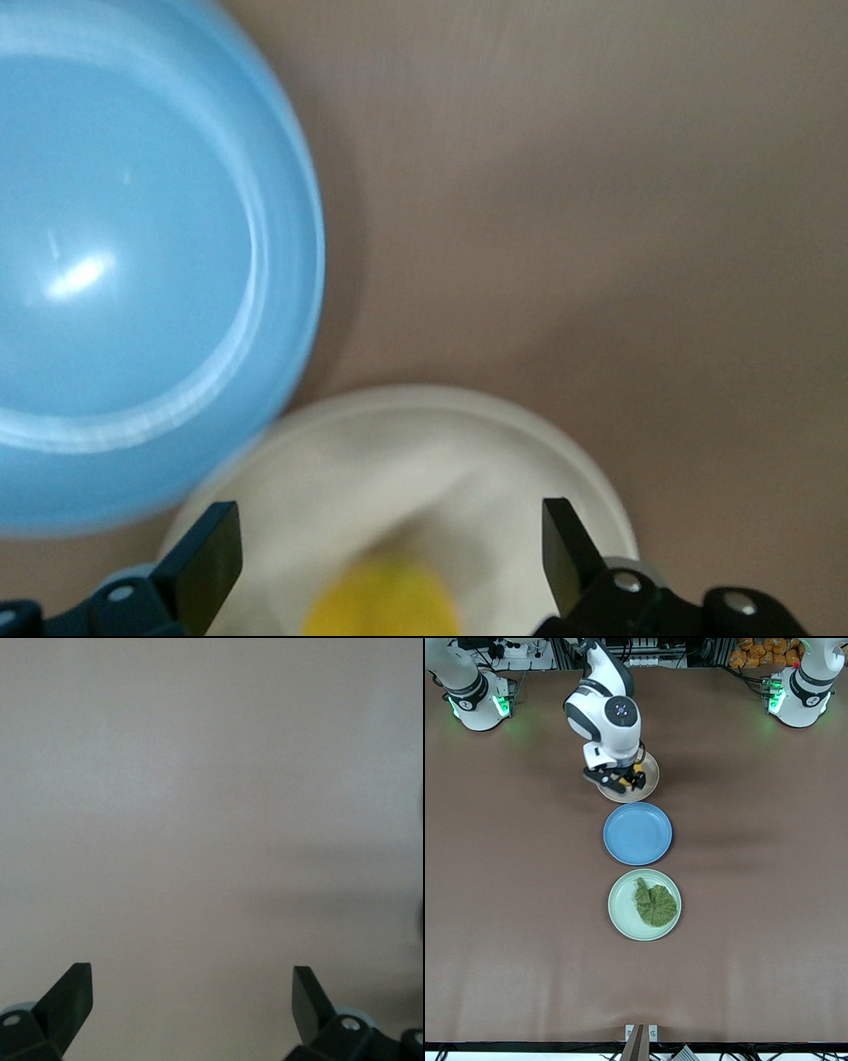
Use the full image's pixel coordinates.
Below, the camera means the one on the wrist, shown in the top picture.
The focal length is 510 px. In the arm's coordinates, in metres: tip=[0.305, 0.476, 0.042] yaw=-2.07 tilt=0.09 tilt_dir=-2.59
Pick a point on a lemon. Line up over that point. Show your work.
Lemon: at (386, 604)
Spot straight below the gripper: (390, 448)
Gap right in the picture ≈ -0.003 m
Gap up in the picture ≈ -0.059 m
Picture right, in the arm's axes = (cos(yaw), sin(yaw)) = (cos(-2.07), sin(-2.07)) = (-0.479, -0.878)
Picture up, in the arm's axes = (-sin(yaw), cos(yaw)) = (0.878, -0.479)
Move = gap right × picture right + gap up × picture up = -0.003 × (-0.479, -0.878) + (-0.059) × (0.878, -0.479) = (-0.050, 0.031) m
New position = tip + move = (0.305, 0.476) + (-0.050, 0.031) = (0.255, 0.507) m
Length of the move = √((-0.050)² + 0.031²) = 0.059 m
Lined up to begin with (within 0.02 m)? 0.059 ≥ 0.02, so no
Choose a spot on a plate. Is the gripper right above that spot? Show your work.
Plate: at (436, 444)
Spot straight below the gripper: (390, 448)
Gap right in the picture ≈ 0.020 m
Gap up in the picture ≈ 0.002 m
Picture right, in the arm's axes = (cos(yaw), sin(yaw)) = (cos(-2.07), sin(-2.07)) = (-0.479, -0.878)
Picture up, in the arm's axes = (-sin(yaw), cos(yaw)) = (0.878, -0.479)
Move = gap right × picture right + gap up × picture up = 0.020 × (-0.479, -0.878) + 0.002 × (0.878, -0.479) = (-0.008, -0.019) m
New position = tip + move = (0.305, 0.476) + (-0.008, -0.019) = (0.297, 0.457) m
Length of the move = √((-0.008)² + (-0.019)²) = 0.021 m
Lined up (within 0.02 m)? 0.021 ≥ 0.02, so no
